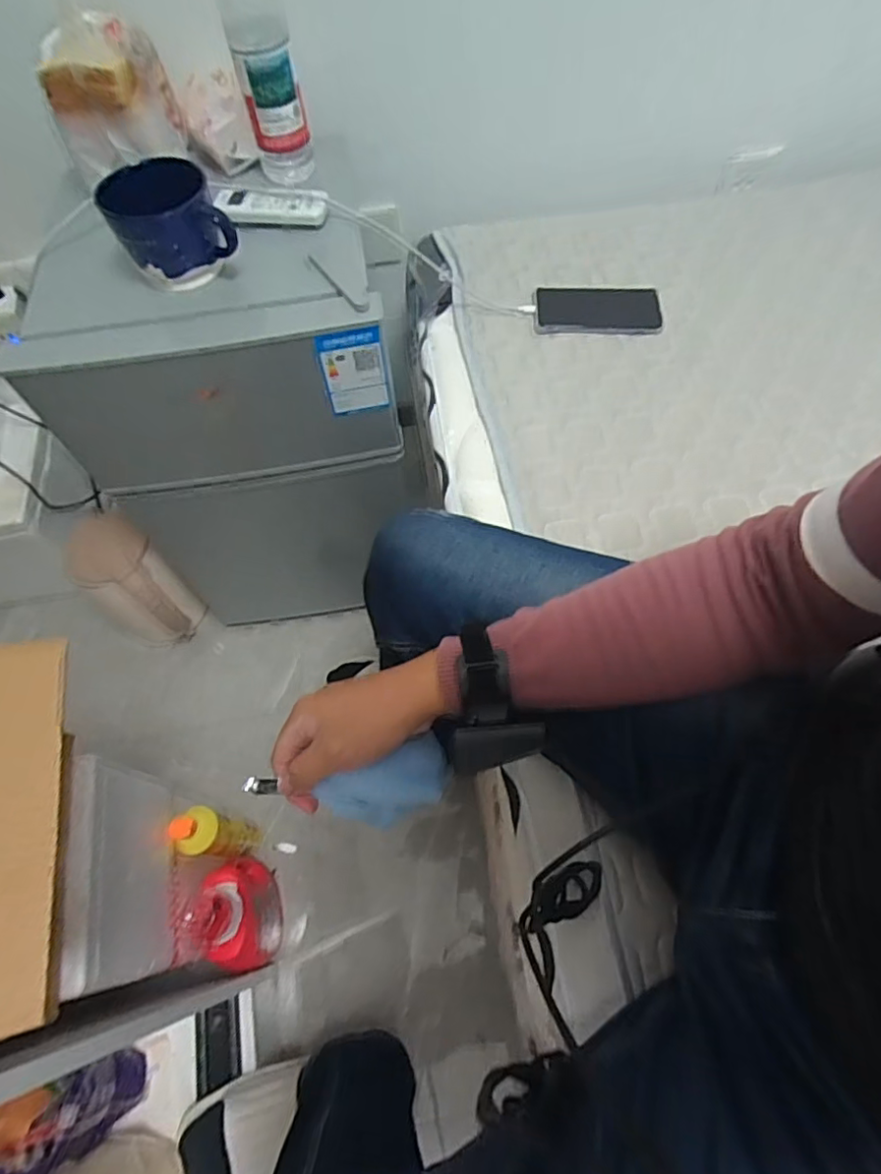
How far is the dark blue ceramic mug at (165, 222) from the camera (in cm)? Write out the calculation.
Opposite edges: (132, 165), (206, 282)
Actual span across the line of sight ~ 13.6 cm
Span in pixels = sqrt((206 - 132)**2 + (282 - 165)**2) = 138 px
Focal length ~ 580 px
Distance from the camera = focal length * actual span / span in pixels = 580 * 13.6 / 138 = 57.2 cm
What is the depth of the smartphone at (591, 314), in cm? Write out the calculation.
Opposite edges: (534, 311), (662, 311)
Actual span across the line of sight ~ 16.5 cm
Span in pixels = 662 - 534 = 128 px
Distance from the camera = focal length * actual span / span in pixels = 580 * 16.5 / 128 = 74.8 cm
